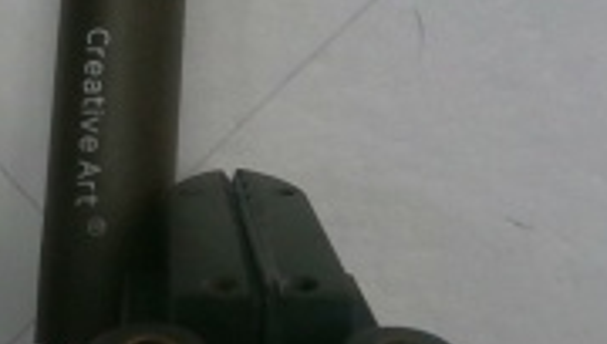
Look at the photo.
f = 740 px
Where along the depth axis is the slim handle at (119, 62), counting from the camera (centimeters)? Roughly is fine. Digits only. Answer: 10
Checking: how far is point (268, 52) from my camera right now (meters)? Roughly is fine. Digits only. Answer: 0.12
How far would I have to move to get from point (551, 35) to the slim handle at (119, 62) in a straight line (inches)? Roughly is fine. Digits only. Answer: 3
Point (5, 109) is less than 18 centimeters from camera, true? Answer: yes
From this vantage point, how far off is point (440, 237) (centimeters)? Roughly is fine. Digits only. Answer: 12
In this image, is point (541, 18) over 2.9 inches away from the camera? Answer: yes
